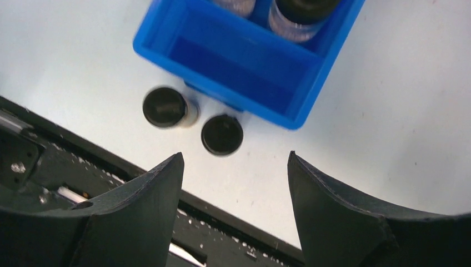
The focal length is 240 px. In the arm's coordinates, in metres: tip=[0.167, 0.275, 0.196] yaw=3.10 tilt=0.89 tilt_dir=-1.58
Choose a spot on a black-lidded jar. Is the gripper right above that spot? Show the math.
Black-lidded jar: at (170, 111)
Spot straight below the gripper: (237, 150)
Gap right in the image ≈ -0.065 m
Gap up in the image ≈ 0.037 m
Image right, in the arm's axes = (cos(yaw), sin(yaw)) = (cos(3.10), sin(3.10)) = (-0.999, 0.042)
Image up, in the arm's axes = (-sin(yaw), cos(yaw)) = (-0.042, -0.999)
Move = gap right * image right + gap up * image up = -0.065 * (-0.999, 0.042) + 0.037 * (-0.042, -0.999) = (0.063, -0.040) m
New position = tip + move = (0.167, 0.275) + (0.063, -0.040) = (0.230, 0.235) m
Distance to move = sqrt(0.063^2 + (-0.040)^2) = 0.075 m
Lined up (within 0.02 m)? 0.075 >= 0.02, so no
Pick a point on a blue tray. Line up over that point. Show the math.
Blue tray: at (260, 72)
Spot straight below the gripper: (237, 150)
Gap right in the image ≈ 0.029 m
Gap up in the image ≈ 0.100 m
Image right, in the arm's axes = (cos(yaw), sin(yaw)) = (cos(3.10), sin(3.10)) = (-0.999, 0.042)
Image up, in the arm's axes = (-sin(yaw), cos(yaw)) = (-0.042, -0.999)
Move = gap right * image right + gap up * image up = 0.029 * (-0.999, 0.042) + 0.100 * (-0.042, -0.999) = (-0.033, -0.099) m
New position = tip + move = (0.167, 0.275) + (-0.033, -0.099) = (0.134, 0.176) m
Distance to move = sqrt((-0.033)^2 + (-0.099)^2) = 0.104 m
Lined up already (within 0.02 m)? 0.104 >= 0.02, so no
